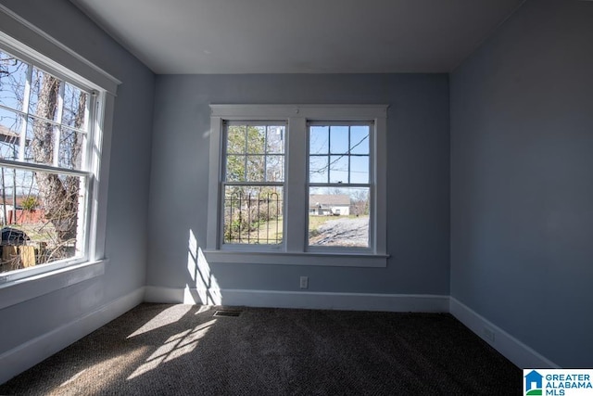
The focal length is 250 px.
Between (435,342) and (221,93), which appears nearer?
(435,342)

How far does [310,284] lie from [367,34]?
2525mm

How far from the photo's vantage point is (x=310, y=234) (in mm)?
2941

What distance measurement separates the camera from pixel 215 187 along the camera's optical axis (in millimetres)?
2895

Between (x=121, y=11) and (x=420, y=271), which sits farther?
(x=420, y=271)

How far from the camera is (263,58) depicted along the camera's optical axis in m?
2.65

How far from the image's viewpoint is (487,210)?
222cm

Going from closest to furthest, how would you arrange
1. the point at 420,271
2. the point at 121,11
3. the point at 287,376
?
the point at 287,376, the point at 121,11, the point at 420,271

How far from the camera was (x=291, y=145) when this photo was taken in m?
2.90

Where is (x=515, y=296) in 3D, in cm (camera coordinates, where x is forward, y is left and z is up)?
(191, -166, -74)

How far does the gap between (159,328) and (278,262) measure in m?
1.26

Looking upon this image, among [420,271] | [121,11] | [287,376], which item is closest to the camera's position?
[287,376]

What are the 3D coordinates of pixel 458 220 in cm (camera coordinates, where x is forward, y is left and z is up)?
(265, -169, -23)

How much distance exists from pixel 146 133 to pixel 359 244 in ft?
8.95

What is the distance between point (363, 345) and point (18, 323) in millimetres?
2445

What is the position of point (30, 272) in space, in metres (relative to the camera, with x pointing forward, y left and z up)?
(1.77, 1.87, -0.52)

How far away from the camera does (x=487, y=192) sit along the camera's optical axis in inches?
87.7

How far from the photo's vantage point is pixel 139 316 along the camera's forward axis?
251 cm

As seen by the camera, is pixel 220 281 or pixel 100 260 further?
pixel 220 281

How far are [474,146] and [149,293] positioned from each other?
376 cm

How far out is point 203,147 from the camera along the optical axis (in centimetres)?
294

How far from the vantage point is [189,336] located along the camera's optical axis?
85.8 inches

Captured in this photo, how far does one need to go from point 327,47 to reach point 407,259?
234cm
